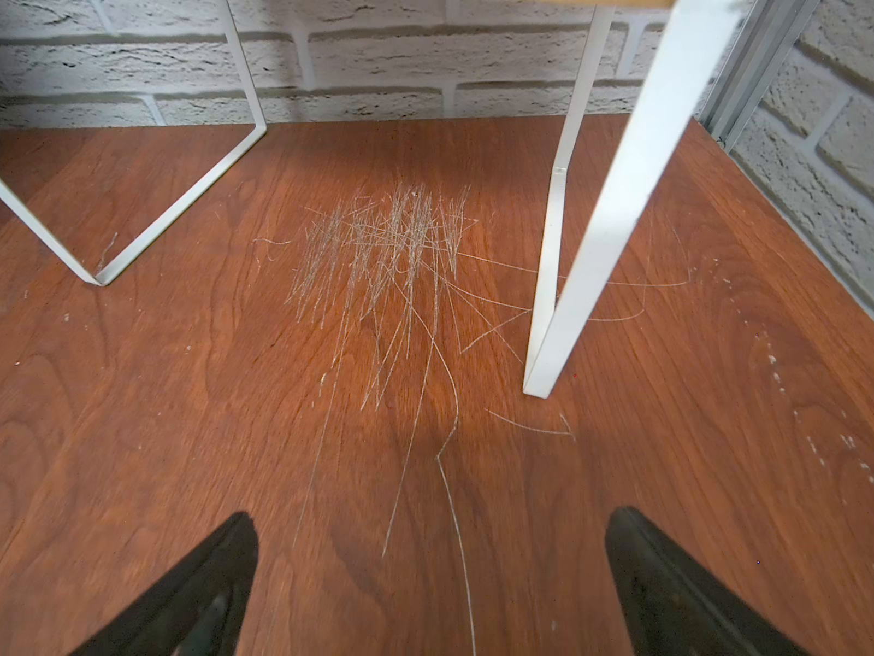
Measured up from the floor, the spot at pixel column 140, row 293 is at 0.0 inches.
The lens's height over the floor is 7.2 inches.
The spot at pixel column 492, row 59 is 1.7 inches above the floor.
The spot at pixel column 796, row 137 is 0.6 inches above the floor.
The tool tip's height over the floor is 3.0 inches.
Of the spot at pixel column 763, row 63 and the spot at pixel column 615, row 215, the spot at pixel column 763, row 63 is lower.
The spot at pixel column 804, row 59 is 2.3 inches above the floor.
